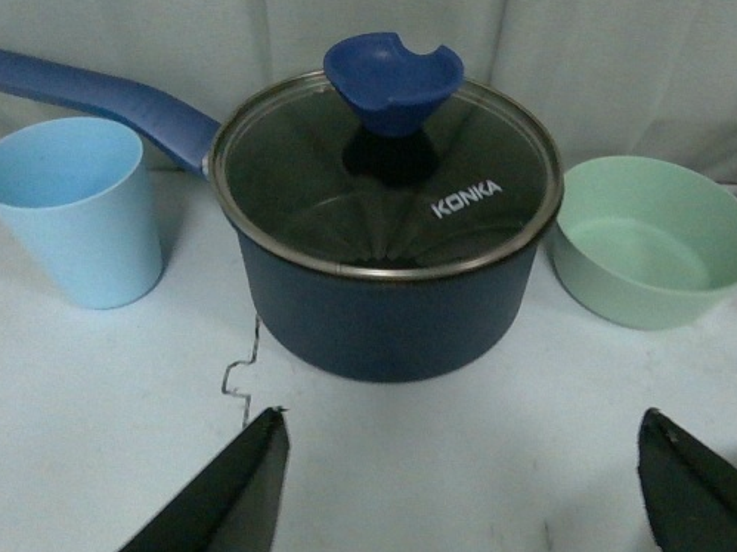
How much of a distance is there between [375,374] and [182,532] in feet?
0.742

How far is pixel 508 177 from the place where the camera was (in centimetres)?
27.5

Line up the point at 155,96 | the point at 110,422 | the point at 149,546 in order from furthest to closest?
the point at 155,96 → the point at 110,422 → the point at 149,546

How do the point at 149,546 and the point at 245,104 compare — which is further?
the point at 245,104

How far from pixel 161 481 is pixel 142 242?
0.415 ft

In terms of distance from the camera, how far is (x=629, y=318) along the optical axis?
1.066 feet

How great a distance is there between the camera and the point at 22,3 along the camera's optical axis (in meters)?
0.315

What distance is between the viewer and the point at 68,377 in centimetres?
30.0

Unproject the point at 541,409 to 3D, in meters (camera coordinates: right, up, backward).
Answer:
(0.089, -0.069, -0.297)

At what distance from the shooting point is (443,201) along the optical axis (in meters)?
0.262

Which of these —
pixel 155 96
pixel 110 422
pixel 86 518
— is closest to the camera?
pixel 86 518

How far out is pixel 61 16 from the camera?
0.319 m

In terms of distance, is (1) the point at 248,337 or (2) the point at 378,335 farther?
(1) the point at 248,337

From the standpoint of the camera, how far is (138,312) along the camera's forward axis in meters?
0.329

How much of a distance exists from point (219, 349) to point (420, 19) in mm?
205

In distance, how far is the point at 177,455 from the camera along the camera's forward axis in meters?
0.274

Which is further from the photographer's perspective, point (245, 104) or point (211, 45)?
point (211, 45)

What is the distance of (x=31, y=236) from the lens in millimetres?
288

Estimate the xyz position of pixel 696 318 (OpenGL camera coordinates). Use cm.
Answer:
(19.1, -2.4, -33.2)

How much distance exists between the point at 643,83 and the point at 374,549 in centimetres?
29.7

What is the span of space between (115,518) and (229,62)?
0.241 metres

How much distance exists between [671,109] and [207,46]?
285 mm

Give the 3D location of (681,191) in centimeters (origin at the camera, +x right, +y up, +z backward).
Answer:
(20.0, 5.4, -36.7)
